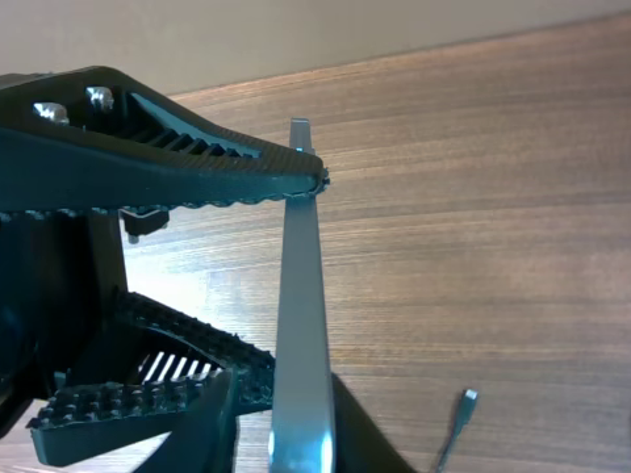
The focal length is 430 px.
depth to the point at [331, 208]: 50.2 cm
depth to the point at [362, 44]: 55.7 cm
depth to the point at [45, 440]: 11.9 cm
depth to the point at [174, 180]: 9.4 cm
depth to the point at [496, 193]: 47.1 cm
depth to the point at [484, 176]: 48.2 cm
